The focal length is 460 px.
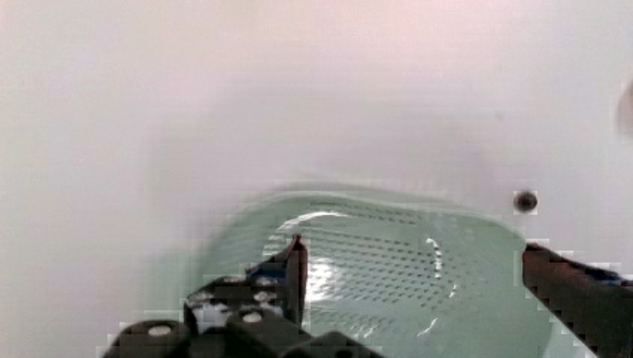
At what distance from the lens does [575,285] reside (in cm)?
13.8

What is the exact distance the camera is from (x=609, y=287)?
12.5cm

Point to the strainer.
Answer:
(388, 258)

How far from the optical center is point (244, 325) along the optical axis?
99mm

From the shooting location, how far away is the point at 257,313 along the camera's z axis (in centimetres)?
10.4

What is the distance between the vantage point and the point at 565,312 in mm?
143

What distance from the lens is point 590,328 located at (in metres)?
0.13

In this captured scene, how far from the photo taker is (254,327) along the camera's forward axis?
9.9 cm

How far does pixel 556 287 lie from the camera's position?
0.15 meters
